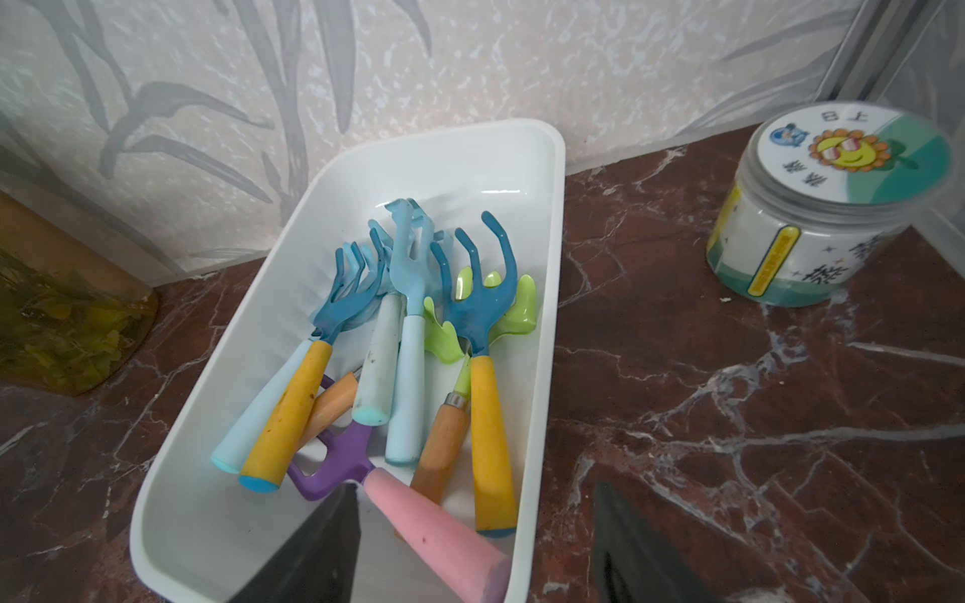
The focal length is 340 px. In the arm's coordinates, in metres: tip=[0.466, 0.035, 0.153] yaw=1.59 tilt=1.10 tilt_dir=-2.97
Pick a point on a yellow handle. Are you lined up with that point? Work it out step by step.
Yellow handle: at (490, 427)
Where the gripper would land if lowered straight down: (518, 519)
Offset right in the picture ~ -0.021 m
Offset up in the picture ~ 0.050 m
Picture right, in the arm's axes = (cos(yaw), sin(yaw)) = (cos(1.59), sin(1.59)) = (-0.019, 1.000)
Picture up, in the arm's axes = (-sin(yaw), cos(yaw)) = (-1.000, -0.019)
Move = offset right * picture right + offset up * picture up = -0.021 * (-0.019, 1.000) + 0.050 * (-1.000, -0.019) = (-0.050, -0.022) m
Goal = tip + move = (0.466, 0.035) + (-0.050, -0.022) = (0.416, 0.013) m
Distance to move = sqrt((-0.050)**2 + (-0.022)**2) = 0.055 m
Lined up (within 0.02 m)? 0.055 >= 0.02, so no
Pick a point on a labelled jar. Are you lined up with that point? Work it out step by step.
Labelled jar: at (830, 209)
Where the gripper would land if lowered straight down: (518, 519)
Offset right in the picture ~ 0.172 m
Offset up in the picture ~ 0.124 m
Picture right, in the arm's axes = (cos(yaw), sin(yaw)) = (cos(1.59), sin(1.59)) = (-0.019, 1.000)
Picture up, in the arm's axes = (-sin(yaw), cos(yaw)) = (-1.000, -0.019)
Move = offset right * picture right + offset up * picture up = 0.172 * (-0.019, 1.000) + 0.124 * (-1.000, -0.019) = (-0.127, 0.170) m
Goal = tip + move = (0.466, 0.035) + (-0.127, 0.170) = (0.339, 0.205) m
Distance to move = sqrt((-0.127)**2 + 0.170**2) = 0.212 m
Lined up (within 0.02 m)? 0.212 >= 0.02, so no
